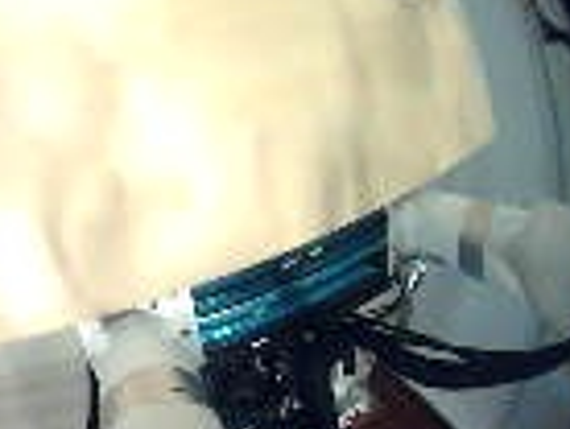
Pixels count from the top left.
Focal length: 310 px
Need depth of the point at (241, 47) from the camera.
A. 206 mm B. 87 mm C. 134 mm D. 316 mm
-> D. 316 mm
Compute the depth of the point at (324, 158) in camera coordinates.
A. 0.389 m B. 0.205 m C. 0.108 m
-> A. 0.389 m
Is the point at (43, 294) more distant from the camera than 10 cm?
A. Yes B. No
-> A. Yes
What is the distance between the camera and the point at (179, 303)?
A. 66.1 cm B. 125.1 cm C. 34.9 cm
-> C. 34.9 cm
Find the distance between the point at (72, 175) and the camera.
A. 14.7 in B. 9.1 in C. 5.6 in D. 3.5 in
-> B. 9.1 in
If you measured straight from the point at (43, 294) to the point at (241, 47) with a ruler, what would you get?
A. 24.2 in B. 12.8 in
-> B. 12.8 in
